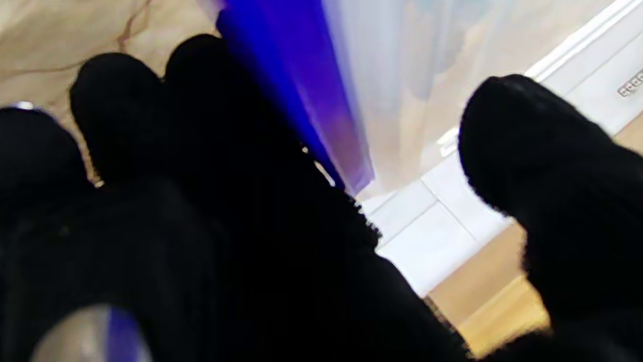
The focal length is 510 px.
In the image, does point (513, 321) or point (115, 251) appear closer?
point (115, 251)

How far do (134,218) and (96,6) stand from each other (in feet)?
0.283

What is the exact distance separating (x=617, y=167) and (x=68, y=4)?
0.119 meters

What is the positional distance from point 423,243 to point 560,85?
0.601 ft

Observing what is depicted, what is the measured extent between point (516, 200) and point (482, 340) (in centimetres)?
36.0

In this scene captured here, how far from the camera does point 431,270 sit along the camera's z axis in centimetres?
43.0

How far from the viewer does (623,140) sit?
433 mm

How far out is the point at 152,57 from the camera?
0.508 ft

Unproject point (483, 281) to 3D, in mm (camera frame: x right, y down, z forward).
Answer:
(127, 78, 423)

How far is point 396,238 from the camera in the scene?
0.438 meters

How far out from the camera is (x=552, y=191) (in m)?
0.077

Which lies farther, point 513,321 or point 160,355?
point 513,321

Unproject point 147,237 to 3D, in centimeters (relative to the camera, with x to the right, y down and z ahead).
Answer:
(-2.1, 0.7, 6.1)

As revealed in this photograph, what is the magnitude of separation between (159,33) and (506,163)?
109 mm

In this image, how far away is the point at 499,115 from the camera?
0.288ft

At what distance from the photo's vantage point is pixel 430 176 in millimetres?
444

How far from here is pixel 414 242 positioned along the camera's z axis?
43.6 centimetres

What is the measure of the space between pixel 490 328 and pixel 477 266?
1.83 inches

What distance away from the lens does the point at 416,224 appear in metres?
0.438

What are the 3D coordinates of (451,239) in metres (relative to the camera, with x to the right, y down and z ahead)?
(0.105, 0.046, 0.434)
